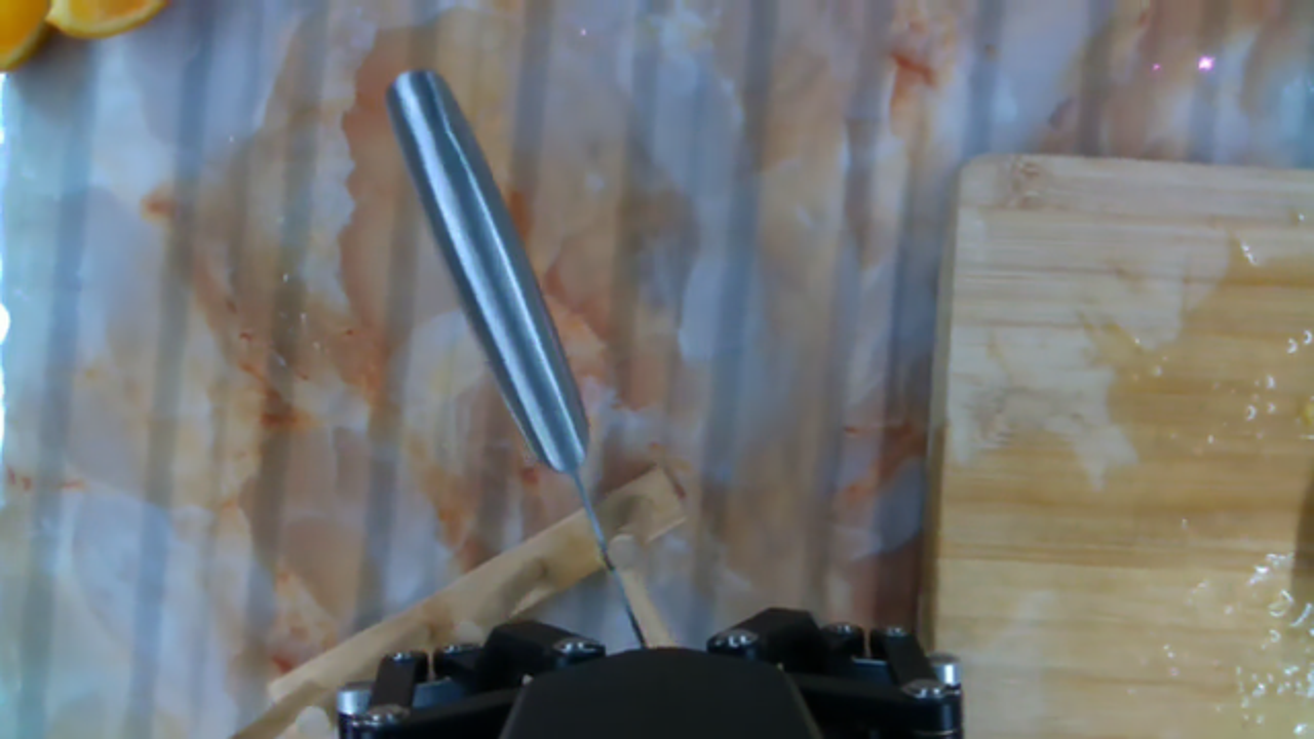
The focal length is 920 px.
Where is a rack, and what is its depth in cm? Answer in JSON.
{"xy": [473, 596], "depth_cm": 33.5}
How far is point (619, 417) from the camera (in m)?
0.338
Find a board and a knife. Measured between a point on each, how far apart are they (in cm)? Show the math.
Board: at (1119, 452), depth: about 32.0 cm
Knife: at (493, 308), depth: about 23.6 cm
Difference in the image plane: about 20.5 cm
Depth difference = 32.0 - 23.6 = 8.4 cm
Total distance = sqrt(difference in the image plane^2 + depth difference^2) = sqrt(20.5^2 + 8.4^2) = 22.2 cm
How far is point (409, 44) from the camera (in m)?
0.333
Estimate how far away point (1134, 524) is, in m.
0.321
